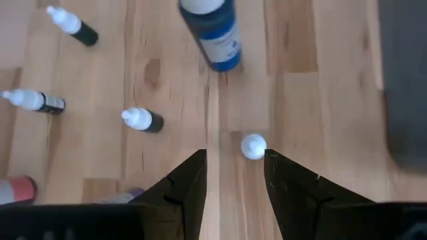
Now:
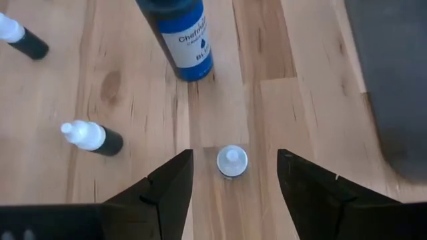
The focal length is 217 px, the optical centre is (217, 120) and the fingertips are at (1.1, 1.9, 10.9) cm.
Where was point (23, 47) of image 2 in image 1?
[79, 37]
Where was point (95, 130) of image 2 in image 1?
[144, 116]
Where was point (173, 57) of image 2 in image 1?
[208, 55]
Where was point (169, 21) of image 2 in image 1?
[207, 31]
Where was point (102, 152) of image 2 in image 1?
[147, 130]
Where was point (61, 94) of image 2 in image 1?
[111, 77]
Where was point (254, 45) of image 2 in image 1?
[281, 39]
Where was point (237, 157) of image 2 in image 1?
[256, 144]
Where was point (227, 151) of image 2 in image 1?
[248, 138]
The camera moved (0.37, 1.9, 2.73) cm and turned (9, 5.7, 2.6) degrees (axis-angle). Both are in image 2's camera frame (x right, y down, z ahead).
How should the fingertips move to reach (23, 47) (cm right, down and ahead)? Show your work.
In image 1: (79, 37)
Lens distortion: small
With the camera's turn undone = (79, 37) rotated by (-9, -5.7, -2.6) degrees = (51, 77)
Disparity in y = 77 − 47 = 30 px
Pixels from centre = 77 − 120 = -43 px
Depth = (focal length × move down − pixels from centre × move ahead) ÷ disparity = (217 × 1.9 − (-43) × 2.73) ÷ 30 = (412.3 − (-117.39)) ÷ 30 = 529.69 ÷ 30 = 17.7 cm
Right of the camera ≈ -16.1 cm
Down from the camera ≈ -6.0 cm
From the fingertips = (right, down, depth) − fingertips = (-16.1, -6.0, 17.7) − (1.1, 1.9, 10.9) = (-17.2, -7.9, 6.8) cm
Would closing now pinch that exact spot? no
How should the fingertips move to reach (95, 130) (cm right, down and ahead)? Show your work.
In image 1: (144, 116)
Lens distortion: small
With the camera's turn undone = (144, 116) rotated by (-9, -5.7, -2.6) degrees = (119, 155)
Disparity in y = 155 − 130 = 25 px
Pixels from centre = 155 − 120 = 35 px
Depth = (focal length × move down − pixels from centre × move ahead) ÷ disparity = (217 × 1.9 − 35 × 2.73) ÷ 25 = (412.3 − 95.55) ÷ 25 = 316.75 ÷ 25 = 12.7 cm
Right of the camera = (x − centre x) × depth ÷ focal length = (95 − 217) × 12.7 ÷ 217 = -7.1 cm
Down from the camera = (y − centre y) × depth ÷ focal length = (130 − 120) × 12.7 ÷ 217 = 0.6 cm
From the fingertips = (right, down, depth) − fingertips = (-7.1, 0.6, 12.7) − (1.1, 1.9, 10.9) = (-8.2, -1.3, 1.8) cm
Would closing now pinch that exact spot? no
